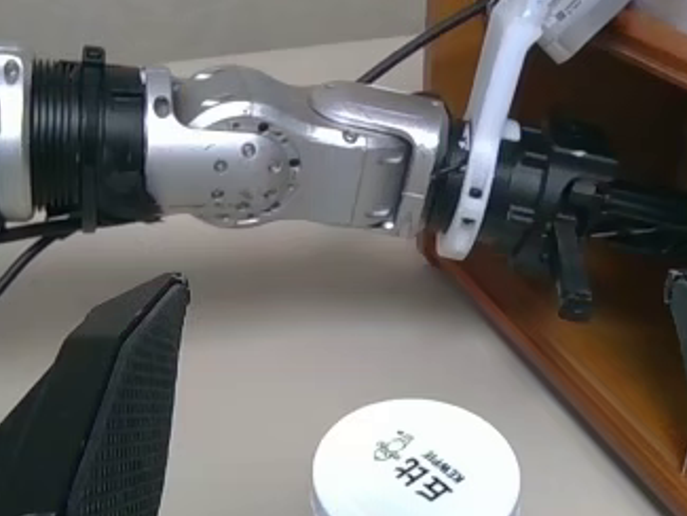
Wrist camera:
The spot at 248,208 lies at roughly 31.3 cm from the camera.
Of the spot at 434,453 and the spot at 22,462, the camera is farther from the spot at 434,453.
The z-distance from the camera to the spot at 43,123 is 28.5 cm.
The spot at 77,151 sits 29.0 cm from the camera.
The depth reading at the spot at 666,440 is 31.7 cm.
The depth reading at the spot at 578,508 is 32.5 cm.
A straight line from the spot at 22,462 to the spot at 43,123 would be 23.3 cm long.
